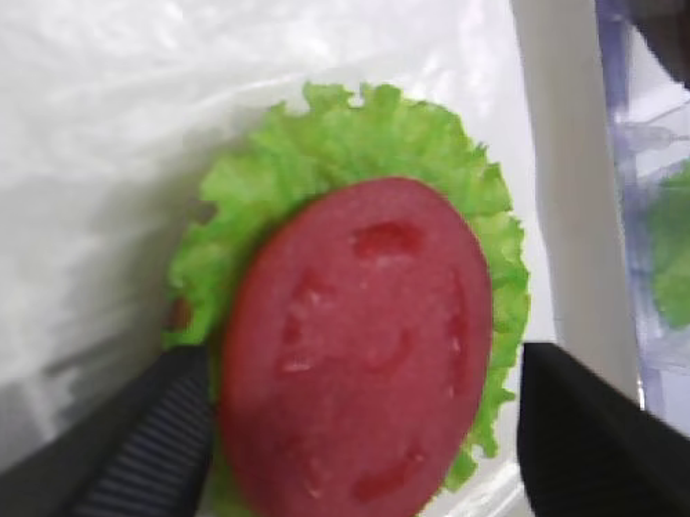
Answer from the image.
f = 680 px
Of the spot at pixel x=248, y=318 and the spot at pixel x=487, y=470, which lies nearer to the camera?
Answer:
spot at pixel x=248, y=318
How far away does the spot at pixel x=593, y=73 sit from the point where this was shot? In cm, please. Roughly is fine. Number only.
Answer:
22
What is the depth value of the spot at pixel x=156, y=431? In cm, please. Roughly is fine. Number only.
Answer:
9
How far is the spot at pixel x=309, y=397 from where the picture was taken? In cm, please. Roughly is fine. Number only.
Answer:
14
The spot at pixel x=309, y=397 is how far from the spot at pixel x=192, y=137? In cm, please. Roughly is fine. Number only.
Answer:
6
Tell me the distance from the camera to the spot at pixel x=192, y=137. In cm, please. Roughly is fine. Number only.
Answer:
15
So how far away from us is the spot at pixel x=295, y=173 in this picture? In cm, please. Roughly is fine. Number only.
Answer:
15
